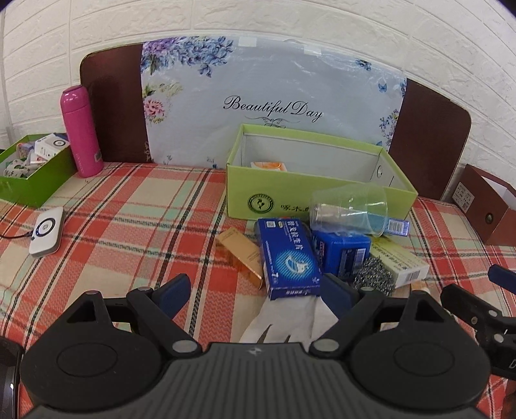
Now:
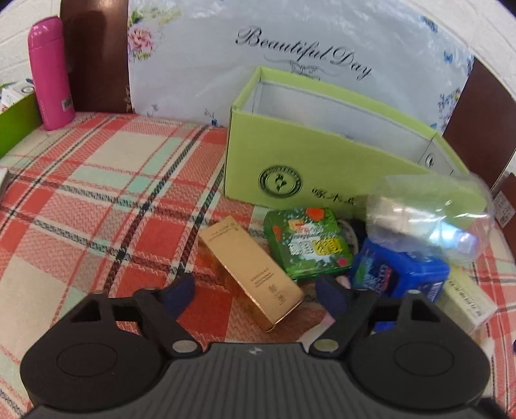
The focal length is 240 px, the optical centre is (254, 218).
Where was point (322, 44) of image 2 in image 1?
[283, 102]
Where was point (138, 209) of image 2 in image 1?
[174, 228]
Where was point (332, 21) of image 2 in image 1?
[288, 83]
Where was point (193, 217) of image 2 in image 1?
[210, 230]
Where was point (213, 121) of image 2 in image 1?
[214, 165]
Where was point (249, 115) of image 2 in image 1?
[238, 167]
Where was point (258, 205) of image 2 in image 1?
[249, 220]
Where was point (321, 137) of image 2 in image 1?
[279, 175]
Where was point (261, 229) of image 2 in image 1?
[252, 234]
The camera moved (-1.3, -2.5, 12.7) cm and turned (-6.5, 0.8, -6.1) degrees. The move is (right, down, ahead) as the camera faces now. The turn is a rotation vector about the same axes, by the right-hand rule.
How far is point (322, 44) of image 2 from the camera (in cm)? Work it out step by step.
Match in image 1: (283, 102)
Lens distortion: too large to triangulate
Estimated depth: about 22.4 cm
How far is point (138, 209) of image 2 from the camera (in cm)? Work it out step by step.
Match in image 1: (174, 228)
Lens distortion: too large to triangulate
Estimated depth: about 19.3 cm
